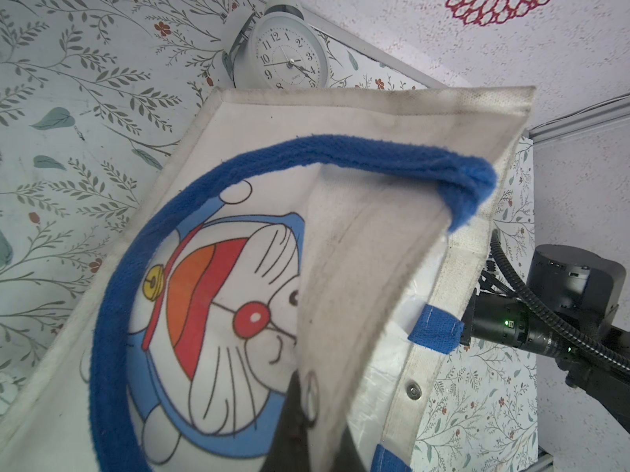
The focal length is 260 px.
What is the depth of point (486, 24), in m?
0.42
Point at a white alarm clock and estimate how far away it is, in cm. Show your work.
Location: (274, 54)
Opposite edges: (223, 48), (319, 42)
Size in the image = √((319 - 223)² + (48 - 42)²) = 96 px
True size ≈ 11.5 cm
Distance from the camera = focal length × true size / size in the image = 260 × 11.5 / 96 = 31.1 cm
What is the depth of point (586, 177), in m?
0.62
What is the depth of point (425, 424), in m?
0.44
